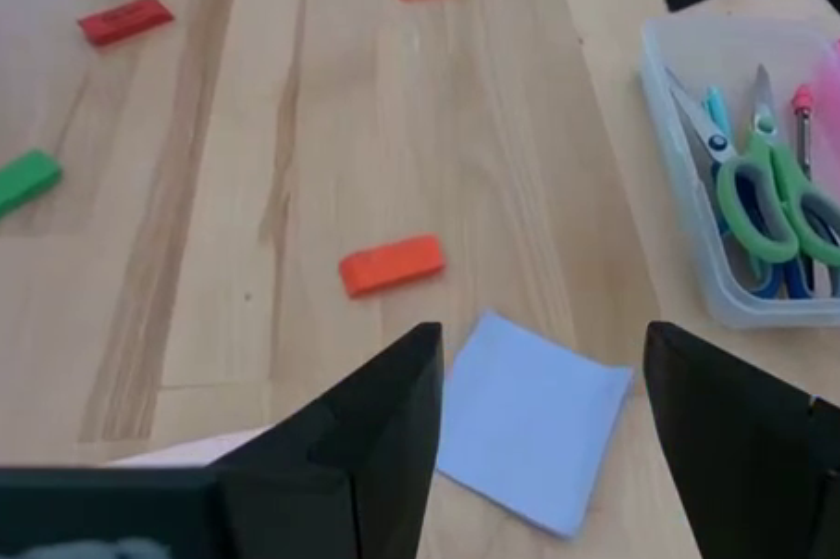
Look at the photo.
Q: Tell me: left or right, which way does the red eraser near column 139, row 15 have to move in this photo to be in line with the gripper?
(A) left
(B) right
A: B
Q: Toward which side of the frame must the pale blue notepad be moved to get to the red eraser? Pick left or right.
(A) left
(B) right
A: A
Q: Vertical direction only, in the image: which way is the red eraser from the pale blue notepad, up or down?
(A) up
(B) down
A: A
